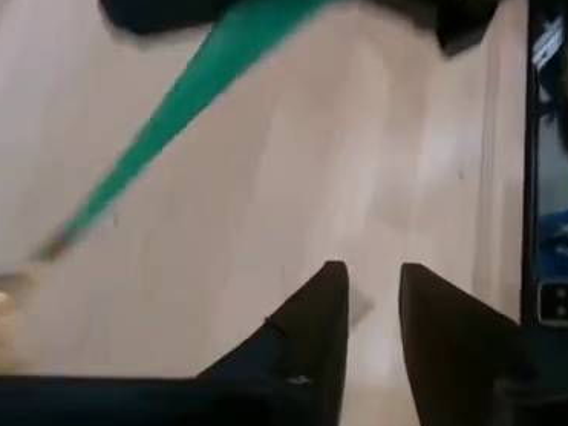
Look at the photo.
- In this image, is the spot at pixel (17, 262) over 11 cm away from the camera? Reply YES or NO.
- YES.
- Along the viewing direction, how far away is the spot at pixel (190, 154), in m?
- 0.260 m.
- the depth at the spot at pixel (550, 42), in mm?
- 603 mm.
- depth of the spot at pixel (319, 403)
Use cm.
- 5.8 cm.
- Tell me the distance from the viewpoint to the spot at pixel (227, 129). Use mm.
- 278 mm.
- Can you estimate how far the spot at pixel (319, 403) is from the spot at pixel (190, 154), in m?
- 0.215 m.
